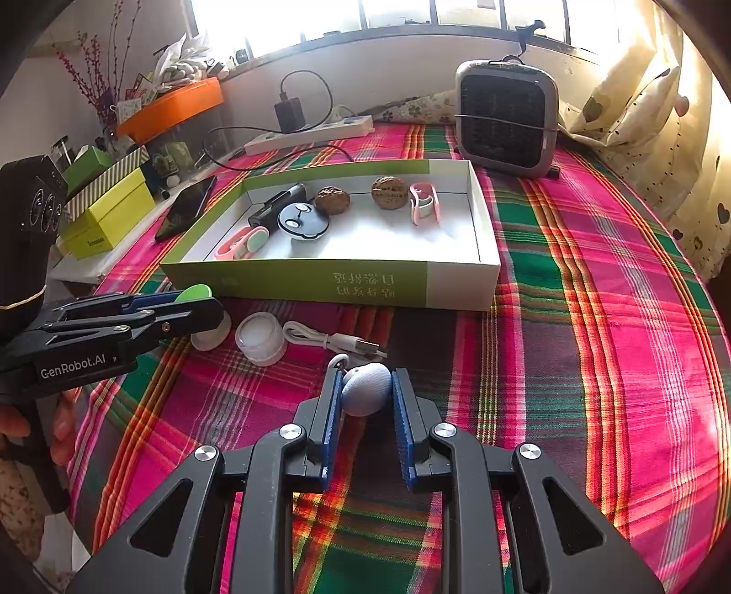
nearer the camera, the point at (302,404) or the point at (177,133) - The point at (302,404).
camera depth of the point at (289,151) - 436 millimeters.
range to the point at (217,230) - 245 millimeters.
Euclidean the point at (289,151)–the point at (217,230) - 279 millimeters.
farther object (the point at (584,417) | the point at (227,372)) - The point at (227,372).
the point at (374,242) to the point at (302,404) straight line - 142 millimeters.
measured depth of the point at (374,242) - 206 millimeters.
